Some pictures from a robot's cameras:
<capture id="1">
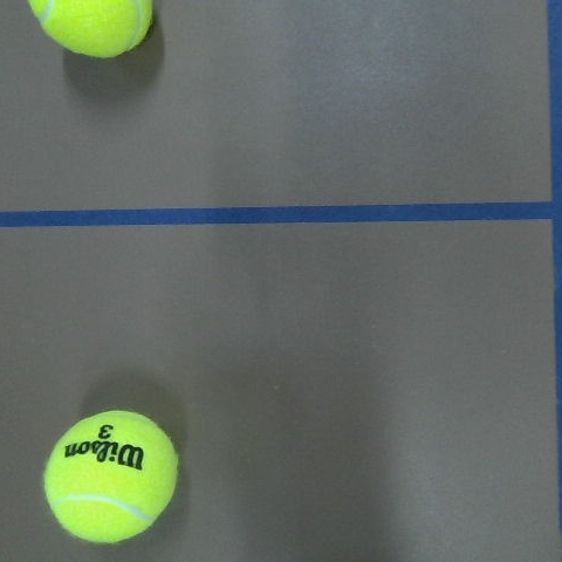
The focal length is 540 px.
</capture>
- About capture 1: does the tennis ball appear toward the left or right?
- left
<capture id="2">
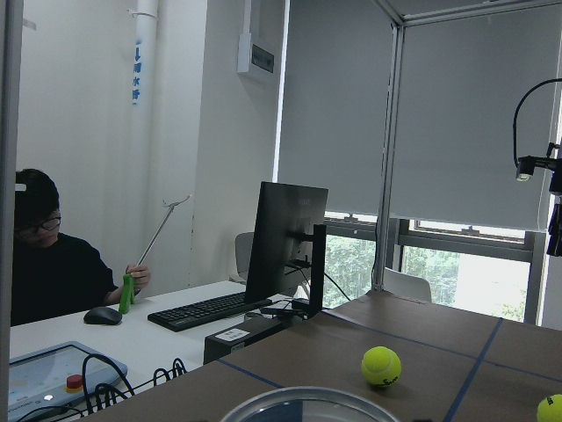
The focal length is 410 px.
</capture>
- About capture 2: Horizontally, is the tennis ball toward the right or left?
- right
